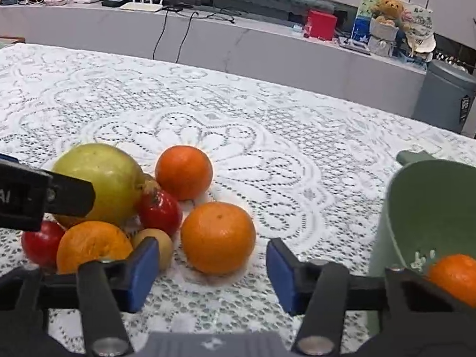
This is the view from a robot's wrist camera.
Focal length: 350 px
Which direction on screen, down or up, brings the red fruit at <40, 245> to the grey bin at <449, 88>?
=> up
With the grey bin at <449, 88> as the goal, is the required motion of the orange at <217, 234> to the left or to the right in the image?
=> right
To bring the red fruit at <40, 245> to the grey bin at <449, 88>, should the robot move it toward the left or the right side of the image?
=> right
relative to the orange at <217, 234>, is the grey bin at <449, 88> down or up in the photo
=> up
